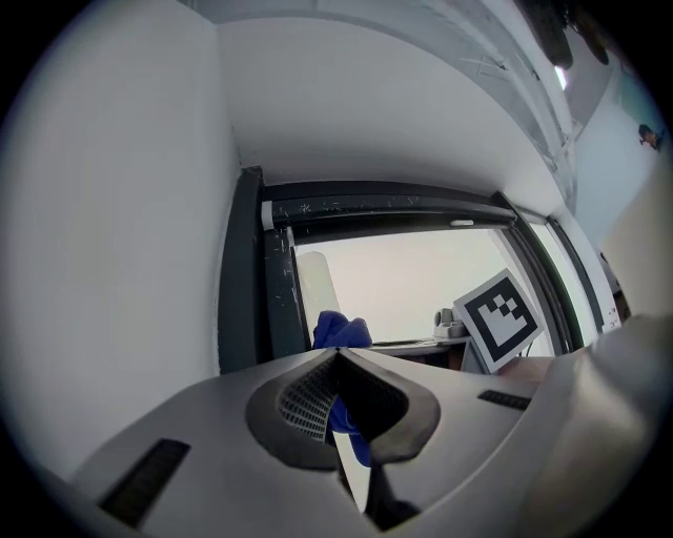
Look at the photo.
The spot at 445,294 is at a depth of 31.3 cm.
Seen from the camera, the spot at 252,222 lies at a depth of 18.4 cm.
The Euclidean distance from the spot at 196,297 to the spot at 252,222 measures 11.8 cm.
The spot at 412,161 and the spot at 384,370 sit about 43.1 cm from each other.
